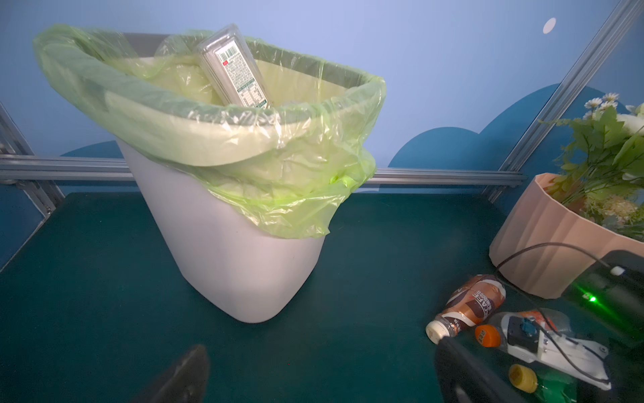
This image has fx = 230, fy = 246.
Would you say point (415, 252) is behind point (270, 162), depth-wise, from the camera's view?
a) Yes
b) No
a)
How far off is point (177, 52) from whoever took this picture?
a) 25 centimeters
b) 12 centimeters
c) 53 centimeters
a)
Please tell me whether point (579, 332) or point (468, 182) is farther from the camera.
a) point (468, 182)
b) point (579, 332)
a)
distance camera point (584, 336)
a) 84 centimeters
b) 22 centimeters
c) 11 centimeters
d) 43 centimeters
d)
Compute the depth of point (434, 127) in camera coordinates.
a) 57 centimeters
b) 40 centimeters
a)
